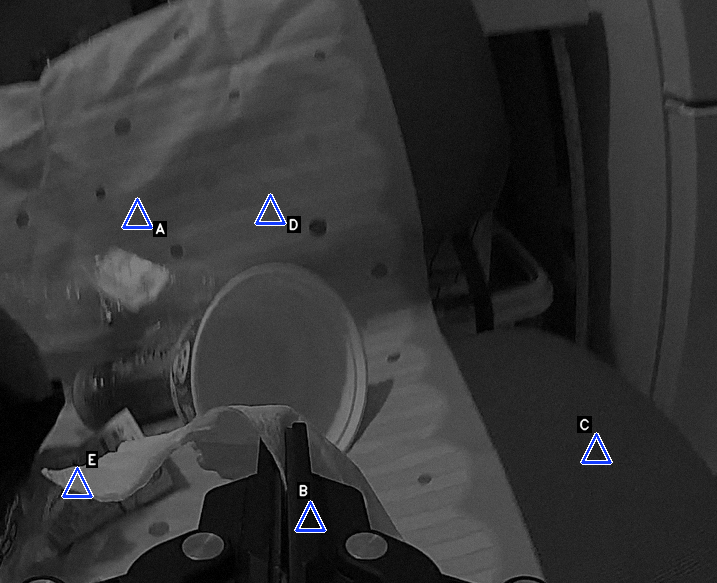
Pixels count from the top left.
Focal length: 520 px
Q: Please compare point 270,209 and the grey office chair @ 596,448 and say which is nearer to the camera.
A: The grey office chair @ 596,448
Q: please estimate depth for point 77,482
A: ~13.6 centimeters
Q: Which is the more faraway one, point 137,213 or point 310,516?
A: Point 137,213
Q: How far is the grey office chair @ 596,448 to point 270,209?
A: ~31.0 centimeters
